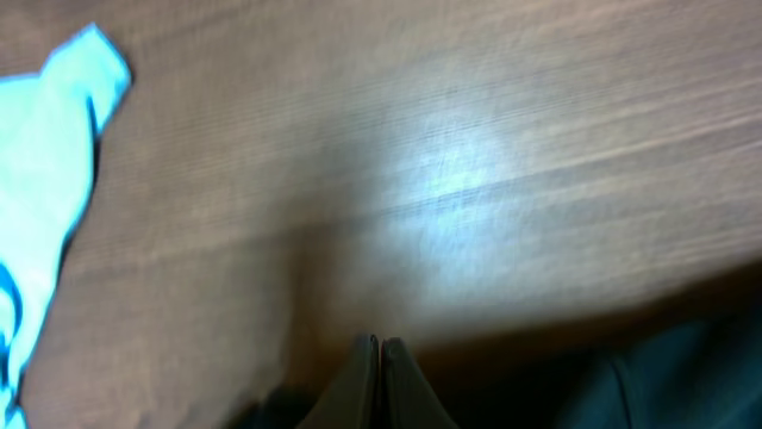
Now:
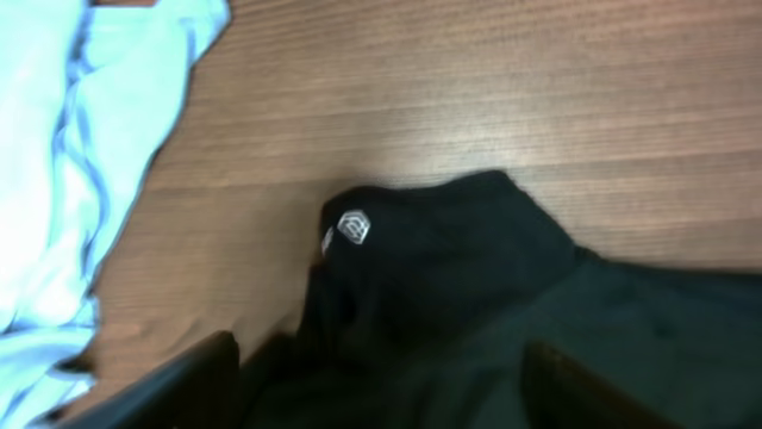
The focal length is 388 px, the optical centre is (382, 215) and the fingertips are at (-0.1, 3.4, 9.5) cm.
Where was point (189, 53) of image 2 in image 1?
[91, 121]
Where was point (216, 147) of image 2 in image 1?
[138, 217]
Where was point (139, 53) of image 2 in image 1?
[34, 130]
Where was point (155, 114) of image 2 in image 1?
[61, 196]
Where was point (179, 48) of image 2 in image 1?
[78, 118]
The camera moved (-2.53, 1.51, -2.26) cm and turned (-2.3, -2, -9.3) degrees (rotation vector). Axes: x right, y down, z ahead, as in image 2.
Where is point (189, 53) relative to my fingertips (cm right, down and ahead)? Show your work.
Match in image 1: (91, 121)
Lens distortion: small
Corrected for the turn = (91, 121) rotated by (2.3, 2, 9.3) degrees = (128, 63)
Disparity in x = 128 − 189 = -61 px
Pixels from centre = 128 − 382 = -254 px
Depth = (focal length × move right − pixels from centre × move ahead) ÷ disparity = (388 × (-2.53) − (-254) × (-2.26)) ÷ (-61) = (-981.64 − 574.04) ÷ (-61) = -1555.68 ÷ (-61) = 25.5 cm
Right of the camera ≈ -12.8 cm
Down from the camera ≈ -10.8 cm
From the fingertips = (right, down, depth) − fingertips = (-12.8, -10.8, 25.5) − (-0.1, 3.4, 9.5) = (-12.7, -14.2, 16.0) cm
Between the fingers? no
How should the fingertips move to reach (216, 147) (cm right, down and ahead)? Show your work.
Match in image 1: (138, 217)
Lens distortion: small
Corrected for the turn = (138, 217) rotated by (2.3, 2, 9.3) degrees = (160, 164)
Disparity in x = 160 − 216 = -56 px
Pixels from centre = 160 − 382 = -222 px
Depth = (focal length × move right − pixels from centre × move ahead) ÷ disparity = (388 × (-2.53) − (-222) × (-2.26)) ÷ (-56) = (-981.64 − 501.72) ÷ (-56) = -1483.36 ÷ (-56) = 26.5 cm
Right of the camera = (x − centre x) × depth ÷ focal length = (216 − 382) × 26.5 ÷ 388 = -11.3 cm
Down from the camera = (y − centre y) × depth ÷ focal length = (147 − 215) × 26.5 ÷ 388 = -4.6 cm
From the fingertips = (right, down, depth) − fingertips = (-11.3, -4.6, 26.5) − (-0.1, 3.4, 9.5) = (-11.2, -8.0, 17.0) cm
Between the fingers? no
